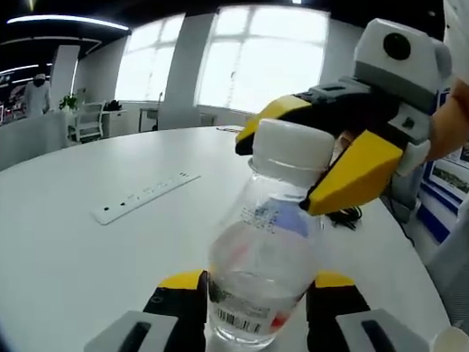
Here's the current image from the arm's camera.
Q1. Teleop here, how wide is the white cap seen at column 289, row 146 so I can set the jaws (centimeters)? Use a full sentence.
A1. The breadth of the white cap seen at column 289, row 146 is about 3.0 centimeters.

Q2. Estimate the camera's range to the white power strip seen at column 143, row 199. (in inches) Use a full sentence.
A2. The camera sees the white power strip seen at column 143, row 199 at a depth of 12.1 inches.

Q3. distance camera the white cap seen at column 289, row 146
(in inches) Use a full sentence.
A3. The range from the camera to the white cap seen at column 289, row 146 is 2.6 inches.

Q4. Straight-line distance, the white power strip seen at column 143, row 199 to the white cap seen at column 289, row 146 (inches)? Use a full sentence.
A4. Taking depth into account, the white power strip seen at column 143, row 199 and the white cap seen at column 289, row 146 are 12.9 inches apart.

